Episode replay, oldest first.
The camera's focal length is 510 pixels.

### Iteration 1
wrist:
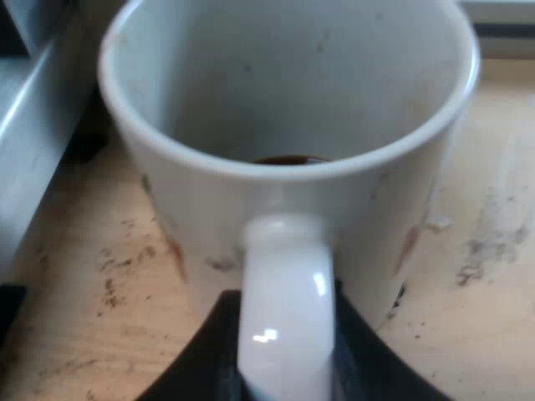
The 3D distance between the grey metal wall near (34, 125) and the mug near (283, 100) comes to 9.1 cm.
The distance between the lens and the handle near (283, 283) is 9.1 cm.

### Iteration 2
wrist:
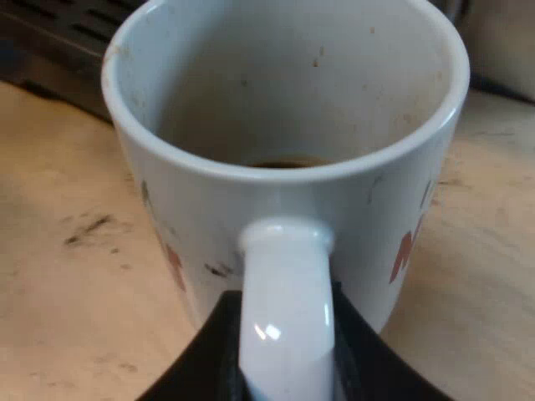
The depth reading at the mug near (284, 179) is 9.1 cm.
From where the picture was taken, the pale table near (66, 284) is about 30.4 cm away.
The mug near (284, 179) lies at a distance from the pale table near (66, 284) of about 25.2 cm.
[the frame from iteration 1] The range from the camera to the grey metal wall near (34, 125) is 18.5 cm.
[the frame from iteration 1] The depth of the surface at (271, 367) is 8.1 cm.
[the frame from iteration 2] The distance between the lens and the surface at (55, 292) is 30.2 cm.
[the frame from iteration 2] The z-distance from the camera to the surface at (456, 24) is 32.7 cm.
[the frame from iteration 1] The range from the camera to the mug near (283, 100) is 17.4 cm.
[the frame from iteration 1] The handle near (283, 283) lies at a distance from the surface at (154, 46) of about 7.8 cm.
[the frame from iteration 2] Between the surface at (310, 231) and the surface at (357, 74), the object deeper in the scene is the surface at (357, 74).
